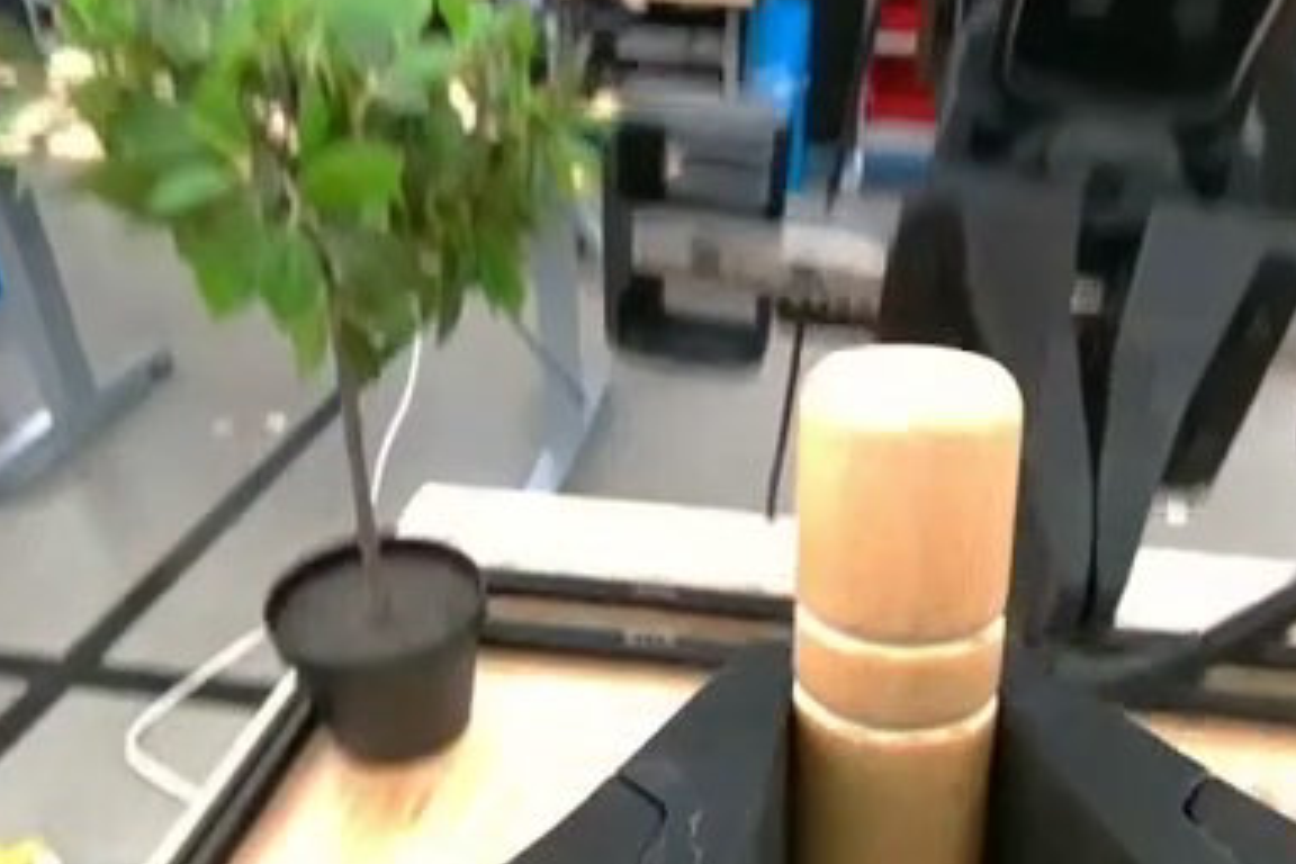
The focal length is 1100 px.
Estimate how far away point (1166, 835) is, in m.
0.066
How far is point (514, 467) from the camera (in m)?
2.533
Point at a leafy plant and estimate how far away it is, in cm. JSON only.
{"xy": [335, 113], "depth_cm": 43.3}
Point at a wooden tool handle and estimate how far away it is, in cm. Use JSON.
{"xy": [912, 410], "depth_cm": 7.8}
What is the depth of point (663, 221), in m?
0.209
